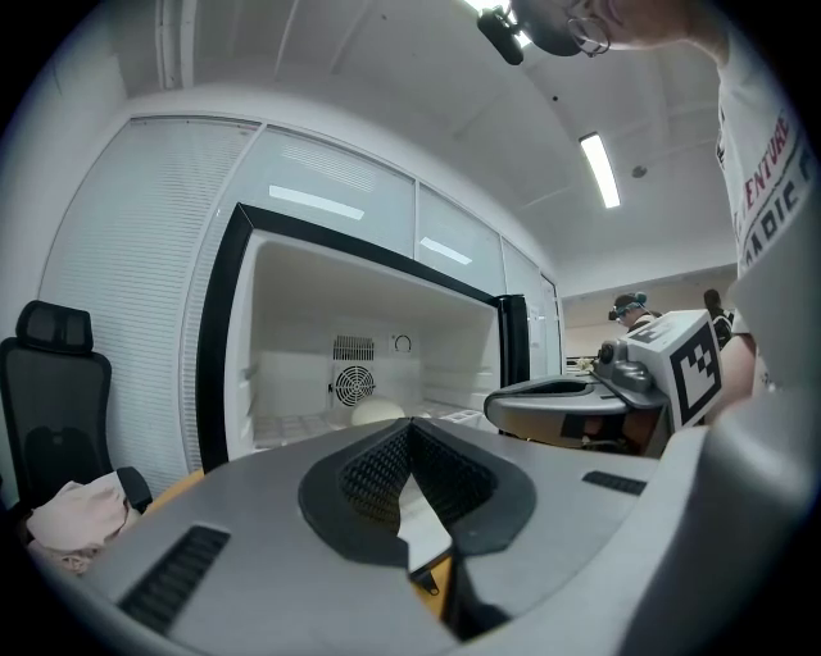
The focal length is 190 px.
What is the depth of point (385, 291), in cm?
24.0
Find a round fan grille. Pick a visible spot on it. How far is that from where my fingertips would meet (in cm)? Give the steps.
Where the fingertips would meet: pixel (422, 413), depth ~ 11.0 cm
Round fan grille: pixel (354, 383), depth ~ 34.8 cm
Forward = object depth - fingertip depth = 34.8 - 11.0 = 23.8 cm
Right of the fingertips ~ -11.1 cm
Down from the fingertips ~ 5.8 cm
Distance = sqrt(forward**2 + right**2 + down**2) = sqrt(23.8**2 + (-11.1)**2 + 5.8**2) = 26.9 cm
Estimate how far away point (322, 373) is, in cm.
32.2
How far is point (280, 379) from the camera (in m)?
0.28
